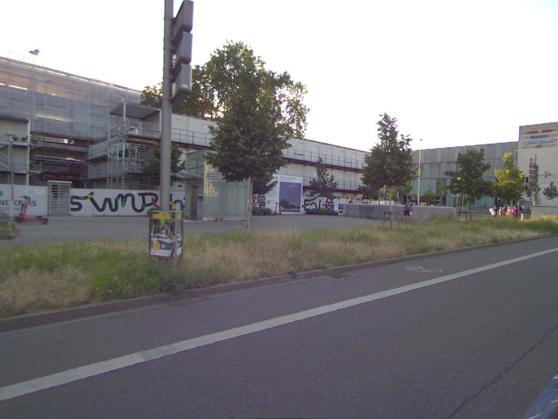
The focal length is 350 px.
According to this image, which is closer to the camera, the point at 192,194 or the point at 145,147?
the point at 192,194

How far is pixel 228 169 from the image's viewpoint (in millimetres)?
12310

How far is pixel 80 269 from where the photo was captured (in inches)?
241

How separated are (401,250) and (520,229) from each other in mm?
11313

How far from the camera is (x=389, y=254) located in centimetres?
964

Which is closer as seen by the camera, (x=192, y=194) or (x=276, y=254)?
(x=276, y=254)

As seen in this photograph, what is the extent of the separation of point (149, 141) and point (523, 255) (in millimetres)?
27244

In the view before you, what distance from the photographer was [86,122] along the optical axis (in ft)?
197

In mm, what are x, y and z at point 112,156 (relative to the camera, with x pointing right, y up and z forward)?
(-14702, 4483, 30936)

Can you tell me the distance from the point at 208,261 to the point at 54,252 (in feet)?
9.26

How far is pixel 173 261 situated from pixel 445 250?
8.47 meters

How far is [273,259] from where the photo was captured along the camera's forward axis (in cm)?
757

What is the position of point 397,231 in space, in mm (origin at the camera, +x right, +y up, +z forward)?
(5335, -951, 15449)

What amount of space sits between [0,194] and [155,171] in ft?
31.9

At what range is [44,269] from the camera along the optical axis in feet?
19.8

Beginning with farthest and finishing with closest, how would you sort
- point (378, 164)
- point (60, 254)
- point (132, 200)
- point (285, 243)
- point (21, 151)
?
point (21, 151) → point (132, 200) → point (378, 164) → point (285, 243) → point (60, 254)

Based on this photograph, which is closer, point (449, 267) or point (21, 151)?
point (449, 267)

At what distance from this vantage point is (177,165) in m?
31.0

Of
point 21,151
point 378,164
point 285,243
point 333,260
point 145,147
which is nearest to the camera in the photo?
point 333,260

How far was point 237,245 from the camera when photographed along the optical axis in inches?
335

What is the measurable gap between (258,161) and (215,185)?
29.8 ft

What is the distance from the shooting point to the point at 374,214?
31021mm

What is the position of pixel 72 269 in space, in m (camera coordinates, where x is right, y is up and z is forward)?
(-3.51, -0.98, 6.01)
